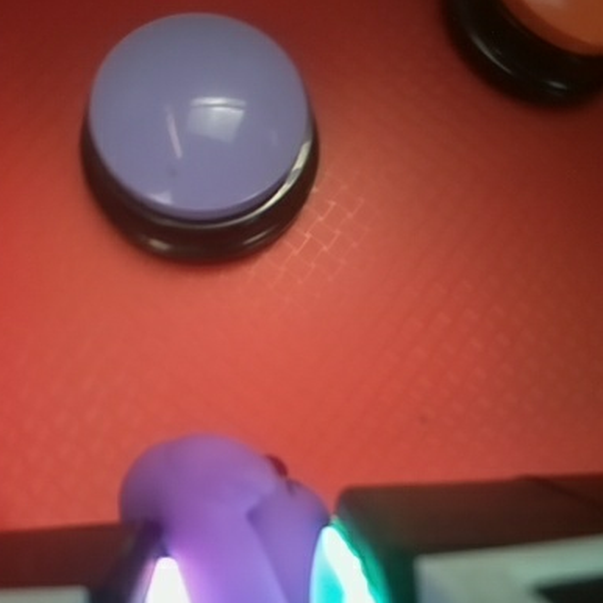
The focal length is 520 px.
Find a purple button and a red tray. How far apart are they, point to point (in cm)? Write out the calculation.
Purple button: pixel (200, 122), depth ≈ 16.2 cm
Red tray: pixel (494, 294), depth ≈ 20.6 cm
Difference in the image plane ≈ 12.4 cm
Depth difference = 20.6 − 16.2 = 4.4 cm
Straight-line distance = √(difference in the image plane² + depth difference²) = √(12.4² + 4.4²) = 13.2 cm
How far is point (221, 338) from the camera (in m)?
0.20
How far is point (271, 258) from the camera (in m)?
0.20
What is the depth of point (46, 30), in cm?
19.7
